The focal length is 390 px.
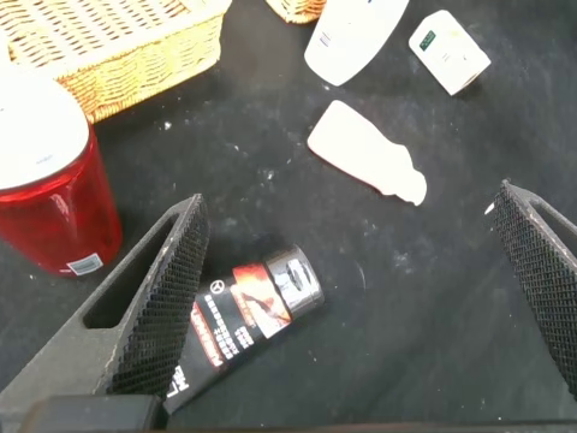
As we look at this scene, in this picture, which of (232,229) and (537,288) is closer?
(537,288)

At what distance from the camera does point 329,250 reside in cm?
32.3

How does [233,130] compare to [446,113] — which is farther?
[446,113]

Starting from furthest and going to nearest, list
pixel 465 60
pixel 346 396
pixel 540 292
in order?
pixel 465 60 > pixel 346 396 > pixel 540 292

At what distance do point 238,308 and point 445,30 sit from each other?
0.358m

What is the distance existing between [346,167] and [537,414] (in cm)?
27.4

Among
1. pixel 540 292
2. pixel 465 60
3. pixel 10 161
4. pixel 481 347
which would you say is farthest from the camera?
pixel 465 60

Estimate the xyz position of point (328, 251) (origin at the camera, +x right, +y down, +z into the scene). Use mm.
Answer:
(34, 29, 323)

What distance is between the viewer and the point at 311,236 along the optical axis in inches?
12.73

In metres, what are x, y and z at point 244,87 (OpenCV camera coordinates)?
(-0.039, -0.117, 0.356)

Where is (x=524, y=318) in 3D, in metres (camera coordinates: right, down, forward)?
(0.225, 0.097, 0.351)

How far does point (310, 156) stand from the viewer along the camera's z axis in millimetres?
350

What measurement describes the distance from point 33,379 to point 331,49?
34.8cm

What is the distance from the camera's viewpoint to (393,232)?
34.6 cm

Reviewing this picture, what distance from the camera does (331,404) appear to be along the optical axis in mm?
281

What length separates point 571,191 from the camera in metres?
0.427

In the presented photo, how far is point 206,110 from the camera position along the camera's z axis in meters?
0.337

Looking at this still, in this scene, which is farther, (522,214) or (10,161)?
(10,161)

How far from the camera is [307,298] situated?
0.259m

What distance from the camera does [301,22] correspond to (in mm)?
399

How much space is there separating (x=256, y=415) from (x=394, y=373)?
11.2 centimetres

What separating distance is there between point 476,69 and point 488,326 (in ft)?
0.870

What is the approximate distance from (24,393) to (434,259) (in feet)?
1.093
